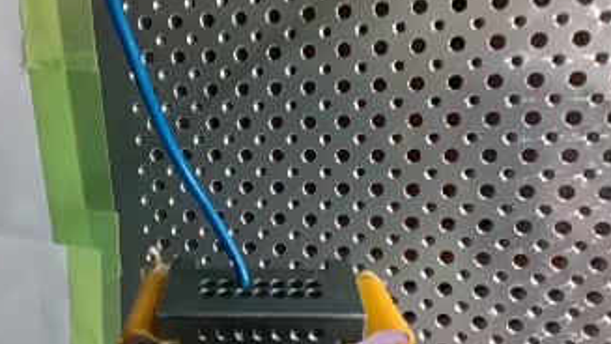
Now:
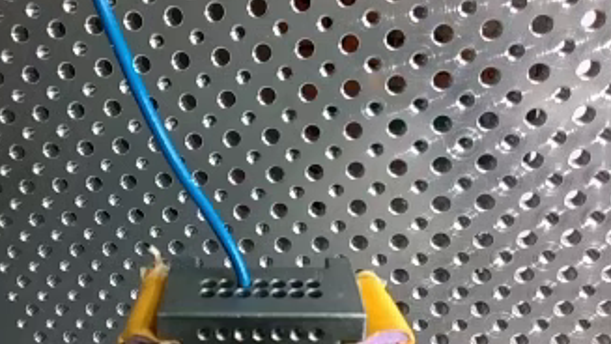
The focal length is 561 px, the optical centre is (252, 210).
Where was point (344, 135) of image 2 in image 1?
[470, 325]
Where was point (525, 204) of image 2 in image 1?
out of view
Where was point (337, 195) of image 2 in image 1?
out of view
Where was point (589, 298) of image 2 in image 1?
out of view
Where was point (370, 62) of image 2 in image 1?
[497, 273]
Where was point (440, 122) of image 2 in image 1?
[550, 325]
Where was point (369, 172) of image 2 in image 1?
out of view
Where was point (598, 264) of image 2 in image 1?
out of view
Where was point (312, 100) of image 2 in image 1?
[447, 294]
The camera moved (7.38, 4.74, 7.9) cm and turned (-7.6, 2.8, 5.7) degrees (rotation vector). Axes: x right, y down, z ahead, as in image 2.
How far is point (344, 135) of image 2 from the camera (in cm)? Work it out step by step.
Match in image 1: (470, 325)
Lens distortion: small
With the camera's turn undone = (470, 325) rotated by (7.6, -2.8, -5.7) degrees = (442, 228)
Disparity in x = 442 - 344 = 98 px
Pixels from centre = 442 - 252 = 190 px
Depth = (focal length * move right - pixels from centre * move ahead) / disparity = (561 * 7.38 - 190 * 7.9) / 98 = (4140.18 - 1501) / 98 = 2639.18 / 98 = 26.9 cm
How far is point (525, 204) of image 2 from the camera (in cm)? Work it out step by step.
Match in image 1: out of view, so can't triangulate
Estimated depth ≈ 27.3 cm
